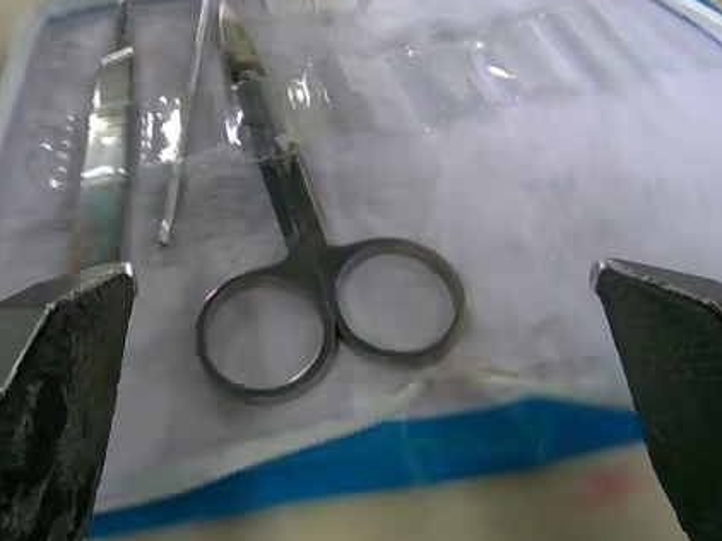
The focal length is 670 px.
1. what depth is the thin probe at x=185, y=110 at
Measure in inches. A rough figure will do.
Roughly 6 in.
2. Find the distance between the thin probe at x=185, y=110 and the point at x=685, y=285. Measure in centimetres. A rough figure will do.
Roughly 11 cm.
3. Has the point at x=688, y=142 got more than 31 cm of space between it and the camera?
No.
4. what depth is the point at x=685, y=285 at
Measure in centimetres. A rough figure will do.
Roughly 9 cm.
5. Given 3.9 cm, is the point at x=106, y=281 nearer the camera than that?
No.
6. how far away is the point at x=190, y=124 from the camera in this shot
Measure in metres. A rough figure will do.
Roughly 0.15 m.
